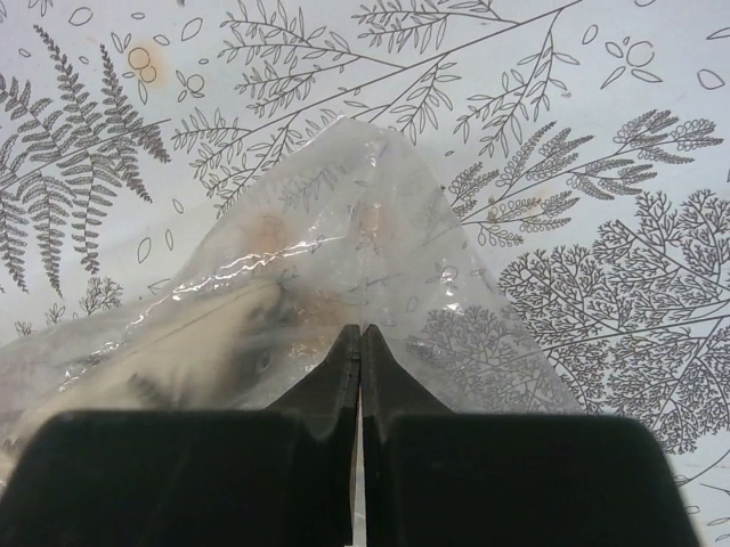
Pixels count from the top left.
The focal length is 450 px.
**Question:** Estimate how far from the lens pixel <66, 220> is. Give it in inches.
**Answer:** It's roughly 7.6 in from the lens.

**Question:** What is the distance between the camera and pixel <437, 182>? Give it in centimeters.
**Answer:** 16.7 cm from the camera.

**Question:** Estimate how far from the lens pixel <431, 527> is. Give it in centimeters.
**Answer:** I'd estimate 2.9 cm.

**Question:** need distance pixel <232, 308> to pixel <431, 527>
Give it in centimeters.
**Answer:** Looks like 17.3 cm.

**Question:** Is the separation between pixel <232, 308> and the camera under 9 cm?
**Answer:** No

